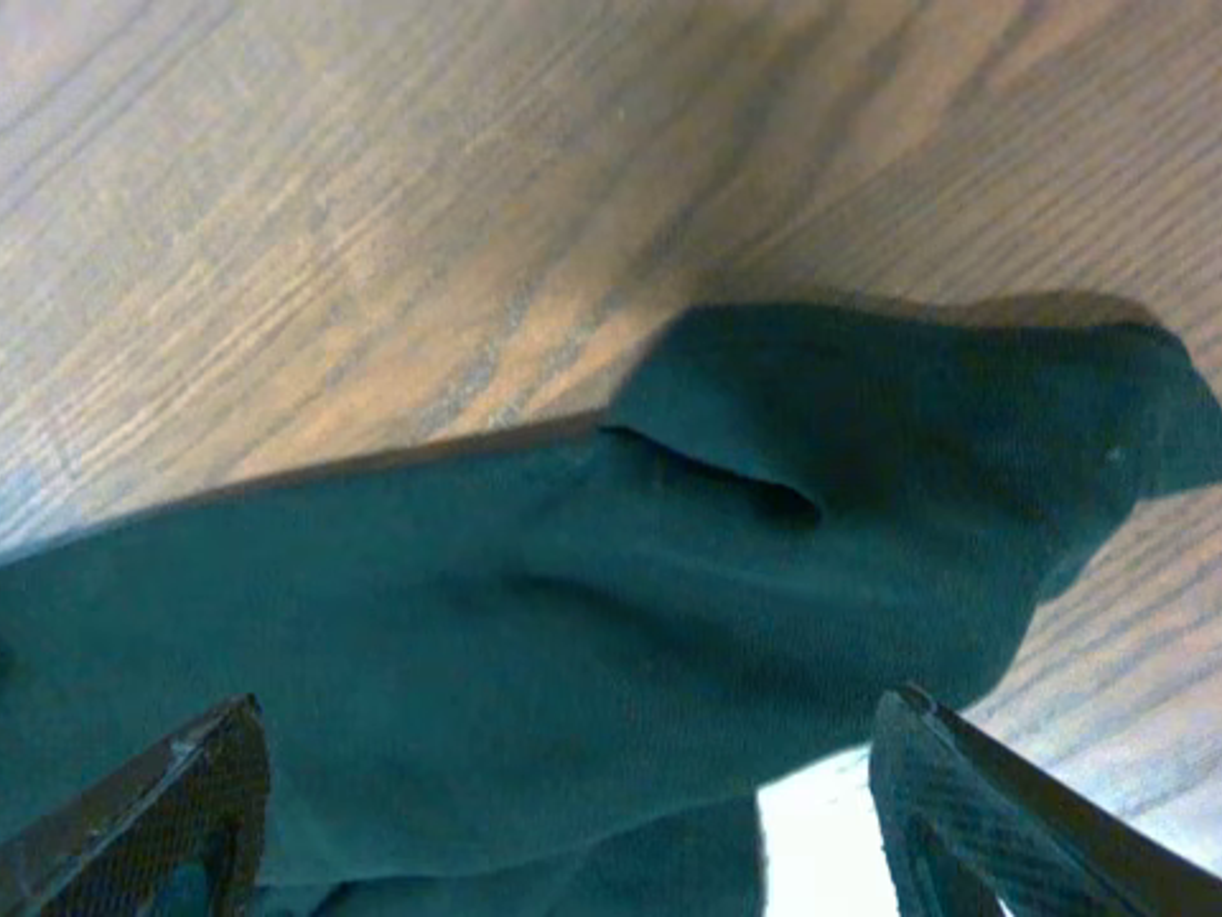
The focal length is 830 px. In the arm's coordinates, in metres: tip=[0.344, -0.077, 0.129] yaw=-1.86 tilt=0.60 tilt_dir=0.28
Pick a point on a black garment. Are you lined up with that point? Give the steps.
Black garment: pixel (561, 632)
Where the gripper would land if lowered vertically: (737, 621)
Gap right in the image ≈ -0.050 m
Gap up in the image ≈ -0.005 m
Image right, in the arm's axes = (cos(yaw), sin(yaw)) = (cos(-1.86), sin(-1.86)) = (-0.285, -0.958)
Image up, in the arm's axes = (-sin(yaw), cos(yaw)) = (0.958, -0.285)
Move = gap right * image right + gap up * image up = -0.050 * (-0.285, -0.958) + (-0.005) * (0.958, -0.285) = (0.009, 0.049) m
Target = tip + move = (0.344, -0.077) + (0.009, 0.049) = (0.353, -0.028) m
Distance to move = sqrt(0.009^2 + 0.049^2) = 0.050 m
Lined up (within 0.02 m)? 0.050 >= 0.02, so no
